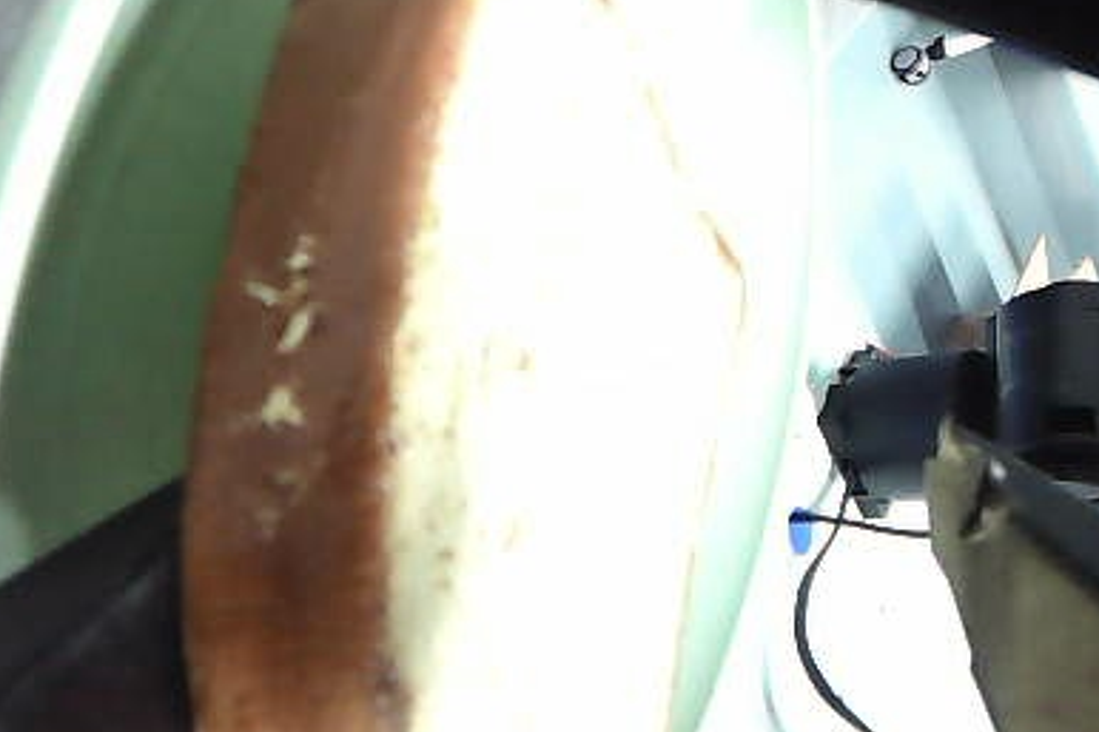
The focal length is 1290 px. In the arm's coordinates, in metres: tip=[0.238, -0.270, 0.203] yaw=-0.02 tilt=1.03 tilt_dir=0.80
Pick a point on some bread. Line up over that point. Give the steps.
Bread: pixel (468, 383)
Spot straight below the gripper: (598, 473)
Error right in the image ≈ -0.027 m
Error up in the image ≈ 0.004 m
Image right, in the arm's axes = (cos(yaw), sin(yaw)) = (cos(-0.02), sin(-0.02)) = (1.000, -0.020)
Image up, in the arm's axes = (-sin(yaw), cos(yaw)) = (0.020, 1.000)
Move = error right × image right + error up × image up = -0.027 × (1.000, -0.020) + 0.004 × (0.020, 1.000) = (-0.027, 0.005) m
Target = tip + move = (0.238, -0.270) + (-0.027, 0.005) = (0.211, -0.265) m
Distance to move = √((-0.027)² + 0.005²) = 0.027 m
Lined up already (within 0.02 m)? 0.027 ≥ 0.02, so no
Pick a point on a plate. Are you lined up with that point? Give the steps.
Plate: pixel (98, 240)
Spot straight below the gripper: (598, 473)
Error right in the image ≈ -0.054 m
Error up in the image ≈ 0.014 m
Image right, in the arm's axes = (cos(yaw), sin(yaw)) = (cos(-0.02), sin(-0.02)) = (1.000, -0.020)
Image up, in the arm's axes = (-sin(yaw), cos(yaw)) = (0.020, 1.000)
Move = error right × image right + error up × image up = -0.054 × (1.000, -0.020) + 0.014 × (0.020, 1.000) = (-0.054, 0.015) m
Target = tip + move = (0.238, -0.270) + (-0.054, 0.015) = (0.184, -0.255) m
Distance to move = √((-0.054)² + 0.015²) = 0.056 m
Lined up (within 0.02 m)? 0.056 ≥ 0.02, so no
